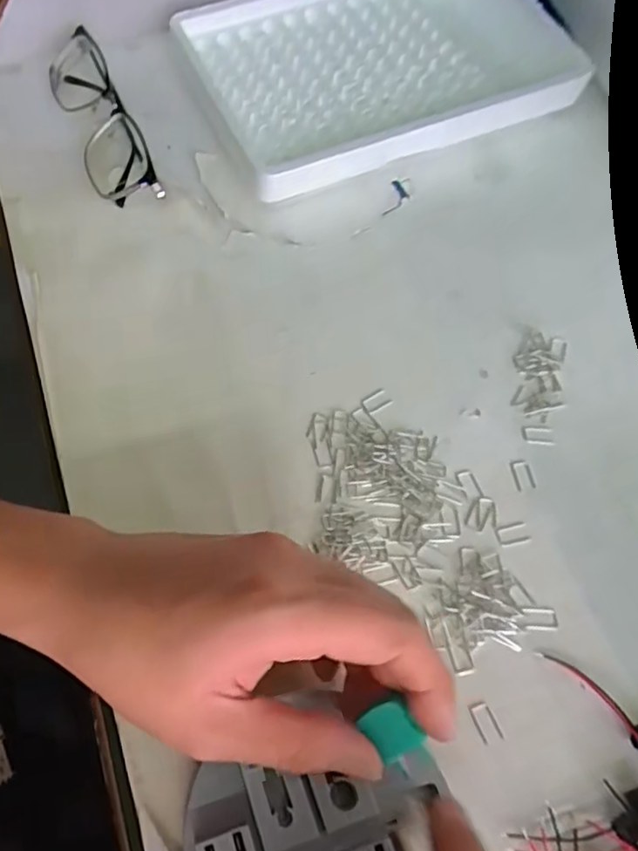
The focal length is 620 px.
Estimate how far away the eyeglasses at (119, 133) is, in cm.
39.7
